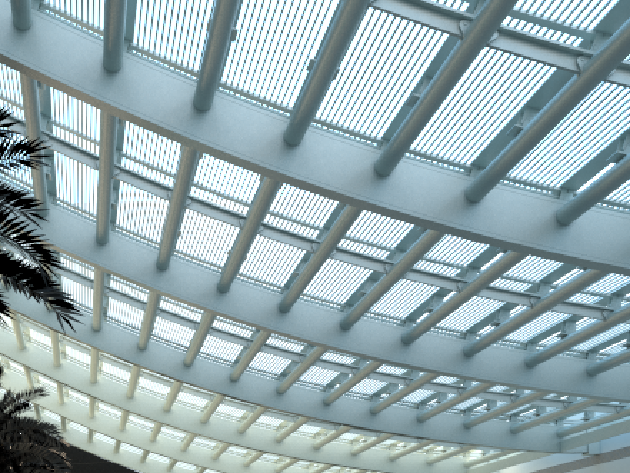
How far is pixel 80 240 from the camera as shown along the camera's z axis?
1866cm

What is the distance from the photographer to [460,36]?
34.2ft

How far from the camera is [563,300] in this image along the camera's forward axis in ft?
52.0

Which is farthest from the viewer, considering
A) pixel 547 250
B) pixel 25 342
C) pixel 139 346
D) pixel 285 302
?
pixel 25 342

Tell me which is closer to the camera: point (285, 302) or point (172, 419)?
point (285, 302)

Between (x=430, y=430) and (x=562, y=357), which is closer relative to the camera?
(x=562, y=357)

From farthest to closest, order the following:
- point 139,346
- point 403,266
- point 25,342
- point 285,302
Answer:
point 25,342 → point 139,346 → point 285,302 → point 403,266

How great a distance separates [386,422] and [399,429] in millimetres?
295

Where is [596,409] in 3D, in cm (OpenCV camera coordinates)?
(501, 305, 2276)

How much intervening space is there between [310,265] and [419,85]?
482cm

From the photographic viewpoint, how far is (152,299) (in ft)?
67.5

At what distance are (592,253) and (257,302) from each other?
6651mm

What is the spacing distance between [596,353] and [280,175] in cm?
846

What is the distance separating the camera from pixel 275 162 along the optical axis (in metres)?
13.0

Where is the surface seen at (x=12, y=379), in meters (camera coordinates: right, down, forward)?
(-8.73, 3.92, 35.80)

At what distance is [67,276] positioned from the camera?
2168 centimetres

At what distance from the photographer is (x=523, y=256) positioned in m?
14.5

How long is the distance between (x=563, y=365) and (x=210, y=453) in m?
18.6

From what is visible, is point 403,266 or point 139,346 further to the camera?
point 139,346

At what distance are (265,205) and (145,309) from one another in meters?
7.41

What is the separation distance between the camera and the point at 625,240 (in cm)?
1347

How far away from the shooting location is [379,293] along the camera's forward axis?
16931mm

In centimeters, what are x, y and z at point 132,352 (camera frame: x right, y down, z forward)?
(-354, 216, 2446)
